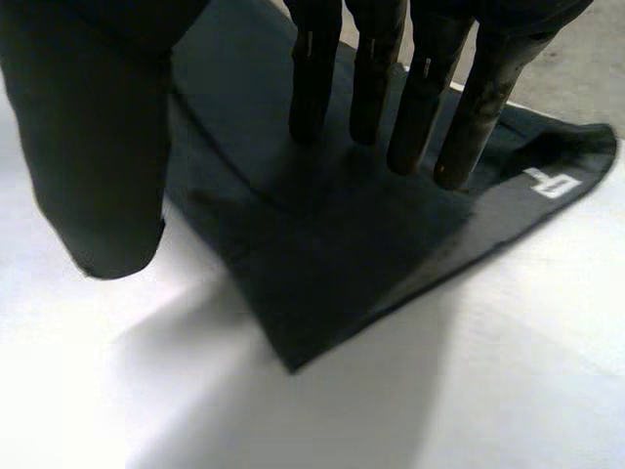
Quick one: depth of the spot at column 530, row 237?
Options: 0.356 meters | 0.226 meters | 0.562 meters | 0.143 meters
0.226 meters

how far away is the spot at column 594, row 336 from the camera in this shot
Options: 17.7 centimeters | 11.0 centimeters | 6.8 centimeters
17.7 centimeters

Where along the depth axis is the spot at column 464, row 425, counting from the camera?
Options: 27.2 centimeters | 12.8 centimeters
12.8 centimeters

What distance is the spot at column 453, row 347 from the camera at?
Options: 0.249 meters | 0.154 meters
0.154 meters

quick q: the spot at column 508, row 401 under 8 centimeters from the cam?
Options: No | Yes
No

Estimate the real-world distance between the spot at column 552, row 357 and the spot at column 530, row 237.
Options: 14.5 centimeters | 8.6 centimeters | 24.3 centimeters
8.6 centimeters

